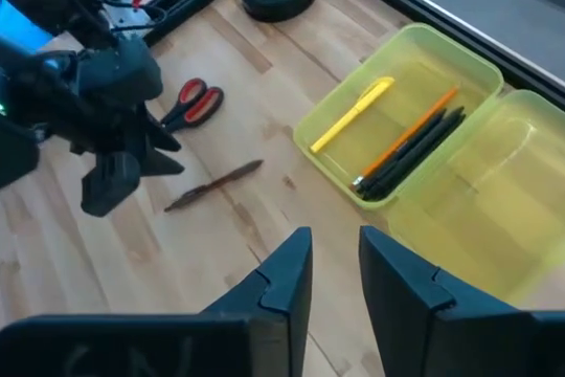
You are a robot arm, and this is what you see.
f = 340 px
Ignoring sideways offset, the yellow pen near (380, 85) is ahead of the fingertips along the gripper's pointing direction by 34.5 centimetres.
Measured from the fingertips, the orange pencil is 34.8 centimetres away.
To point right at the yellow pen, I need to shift 7.6 centimetres right and 2.5 centimetres up.
